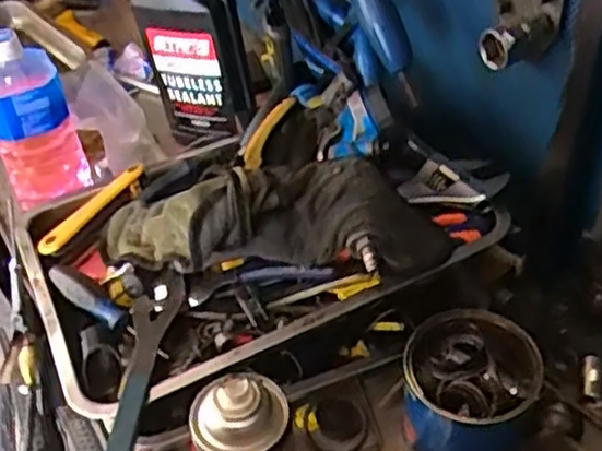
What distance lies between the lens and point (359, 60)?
2.641ft

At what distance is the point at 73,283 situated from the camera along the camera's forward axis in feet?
2.24

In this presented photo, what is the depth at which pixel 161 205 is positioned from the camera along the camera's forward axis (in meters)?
0.69

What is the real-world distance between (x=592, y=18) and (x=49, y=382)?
716 mm

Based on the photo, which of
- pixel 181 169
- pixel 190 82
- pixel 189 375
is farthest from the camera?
pixel 190 82

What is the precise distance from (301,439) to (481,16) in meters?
0.39

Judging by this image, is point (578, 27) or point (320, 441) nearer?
point (578, 27)

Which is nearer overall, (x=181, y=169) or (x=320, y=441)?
(x=320, y=441)

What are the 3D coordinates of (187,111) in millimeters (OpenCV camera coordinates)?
(-132, -132, 929)

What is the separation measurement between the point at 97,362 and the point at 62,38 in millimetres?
635

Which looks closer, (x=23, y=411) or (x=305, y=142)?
(x=305, y=142)

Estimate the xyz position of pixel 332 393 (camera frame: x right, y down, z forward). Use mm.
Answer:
(27, 145, 690)

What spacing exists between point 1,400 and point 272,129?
0.86m

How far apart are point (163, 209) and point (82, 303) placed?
0.342 feet

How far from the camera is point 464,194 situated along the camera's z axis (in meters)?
0.69

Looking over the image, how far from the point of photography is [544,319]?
0.73 m

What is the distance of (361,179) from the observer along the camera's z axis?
64.5cm

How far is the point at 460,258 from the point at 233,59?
379 mm

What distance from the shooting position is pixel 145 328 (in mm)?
650

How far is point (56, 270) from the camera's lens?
69.6 cm

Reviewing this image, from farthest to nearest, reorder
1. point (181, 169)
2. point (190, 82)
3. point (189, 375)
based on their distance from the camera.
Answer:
point (190, 82) → point (181, 169) → point (189, 375)

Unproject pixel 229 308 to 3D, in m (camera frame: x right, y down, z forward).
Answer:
(-0.061, 0.071, 0.683)

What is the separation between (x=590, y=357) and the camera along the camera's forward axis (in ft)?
2.22
